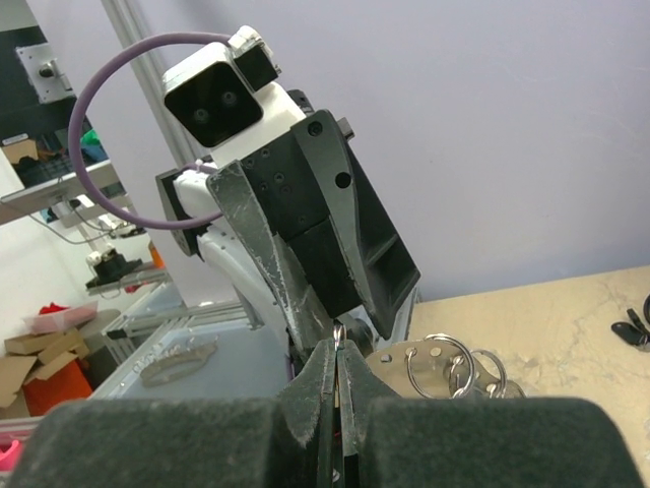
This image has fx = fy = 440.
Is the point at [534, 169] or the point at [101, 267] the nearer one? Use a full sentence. Between the point at [534, 169] and the point at [101, 267], the one closer to the camera is the point at [534, 169].
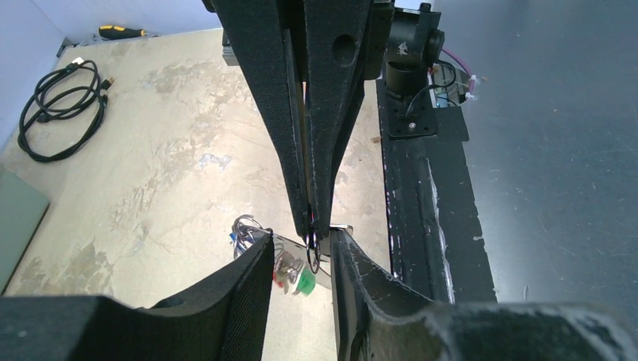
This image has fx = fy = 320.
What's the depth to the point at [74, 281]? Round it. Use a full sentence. Judging by eye, the point at [74, 281] is 45 centimeters from the camera.
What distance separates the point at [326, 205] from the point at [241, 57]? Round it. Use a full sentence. A straight line from the point at [326, 205] to the point at [241, 57] would be 6 centimeters long.
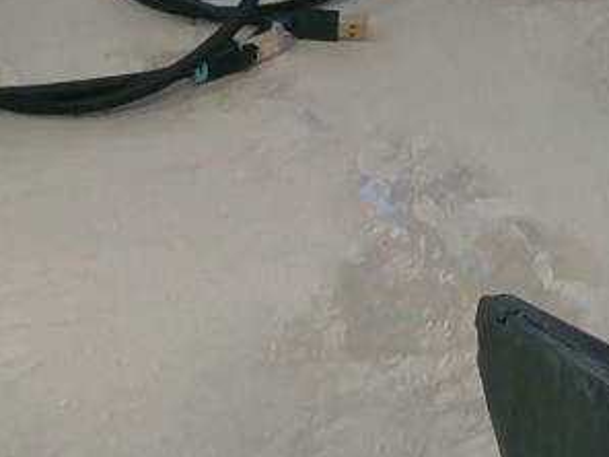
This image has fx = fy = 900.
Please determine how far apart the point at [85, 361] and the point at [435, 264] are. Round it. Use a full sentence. The segment joining the point at [85, 361] and the point at [435, 264] has a length of 12 centimeters.
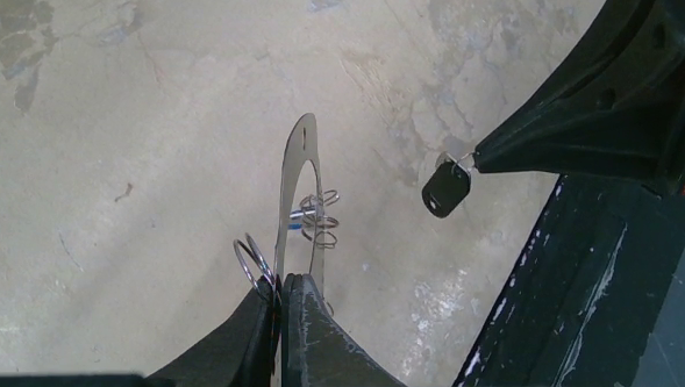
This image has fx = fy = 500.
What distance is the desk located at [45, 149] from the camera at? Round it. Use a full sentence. In this image, the depth of the desk located at [45, 149] is roughly 34 centimeters.
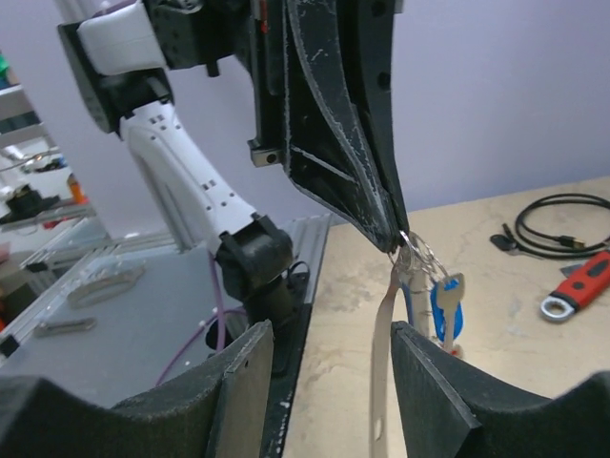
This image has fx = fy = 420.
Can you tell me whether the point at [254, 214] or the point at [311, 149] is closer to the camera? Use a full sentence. Of the point at [254, 214] and the point at [311, 149], nearest the camera position is the point at [311, 149].
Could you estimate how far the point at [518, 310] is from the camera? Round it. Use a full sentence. The distance between the camera and the point at [518, 310] comes out to 46 centimeters.
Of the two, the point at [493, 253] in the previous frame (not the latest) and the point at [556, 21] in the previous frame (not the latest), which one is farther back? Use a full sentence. Depth comparison of the point at [493, 253] in the previous frame (not the latest) and the point at [556, 21] in the previous frame (not the latest): the farther is the point at [556, 21] in the previous frame (not the latest).
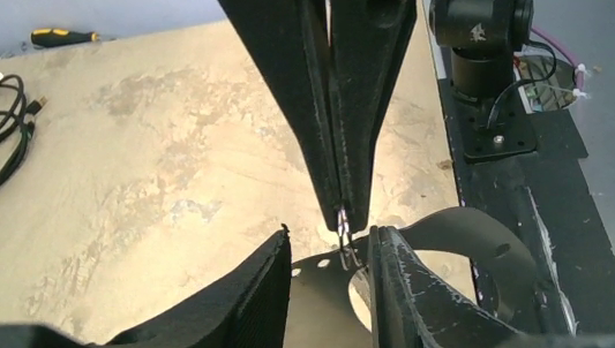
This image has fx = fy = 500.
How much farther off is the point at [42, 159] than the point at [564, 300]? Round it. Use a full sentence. Measured from the camera, the point at [42, 159] sits behind the point at [564, 300] by 28 centimeters.
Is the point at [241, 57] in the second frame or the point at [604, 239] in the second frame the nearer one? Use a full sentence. Comparing the point at [241, 57] in the second frame with the point at [604, 239] in the second frame, the nearer to the camera is the point at [241, 57] in the second frame.
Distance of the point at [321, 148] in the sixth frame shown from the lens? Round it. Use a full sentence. The point at [321, 148] in the sixth frame shown has a depth from the camera of 13 centimeters.
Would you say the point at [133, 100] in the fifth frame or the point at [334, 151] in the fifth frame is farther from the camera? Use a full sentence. Measured from the camera, the farther of the point at [133, 100] in the fifth frame and the point at [334, 151] in the fifth frame is the point at [133, 100] in the fifth frame.
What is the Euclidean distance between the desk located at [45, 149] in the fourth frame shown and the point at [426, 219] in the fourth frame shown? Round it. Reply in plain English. Straight-line distance, the desk located at [45, 149] in the fourth frame shown to the point at [426, 219] in the fourth frame shown: 28 centimeters.
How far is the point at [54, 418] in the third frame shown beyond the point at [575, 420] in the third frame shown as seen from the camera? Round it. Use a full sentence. From the camera, the point at [54, 418] in the third frame shown is more distant than the point at [575, 420] in the third frame shown by 15 centimeters.
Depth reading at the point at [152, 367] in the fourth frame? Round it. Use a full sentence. Relative to the camera, the point at [152, 367] in the fourth frame sits at a depth of 31 centimeters.
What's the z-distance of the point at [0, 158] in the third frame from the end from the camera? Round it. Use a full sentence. The z-distance from the camera to the point at [0, 158] in the third frame from the end is 33 centimeters.
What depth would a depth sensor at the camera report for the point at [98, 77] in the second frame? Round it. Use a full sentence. Judging by eye, the point at [98, 77] in the second frame is 65 centimeters from the camera.
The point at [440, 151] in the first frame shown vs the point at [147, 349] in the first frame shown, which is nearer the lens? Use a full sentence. Checking the point at [440, 151] in the first frame shown against the point at [147, 349] in the first frame shown, the one with less depth is the point at [440, 151] in the first frame shown.
